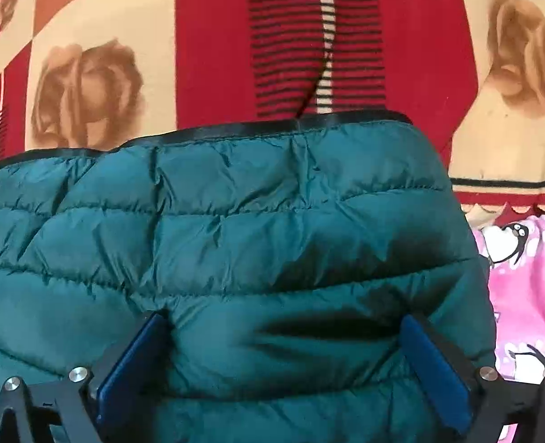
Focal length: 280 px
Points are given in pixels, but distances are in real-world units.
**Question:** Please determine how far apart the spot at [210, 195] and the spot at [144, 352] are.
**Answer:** 7.8 cm

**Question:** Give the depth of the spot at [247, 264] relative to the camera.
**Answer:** 11.1 cm

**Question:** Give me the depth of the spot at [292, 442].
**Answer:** 7.7 cm

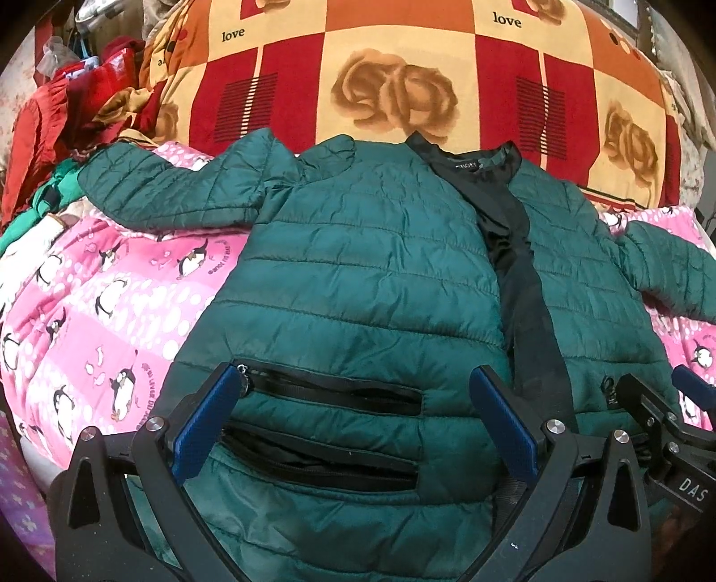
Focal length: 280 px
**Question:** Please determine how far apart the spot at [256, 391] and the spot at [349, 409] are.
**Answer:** 5.5 cm

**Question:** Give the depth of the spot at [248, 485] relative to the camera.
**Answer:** 10.8 cm

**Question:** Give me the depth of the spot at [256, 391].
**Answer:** 14.5 cm

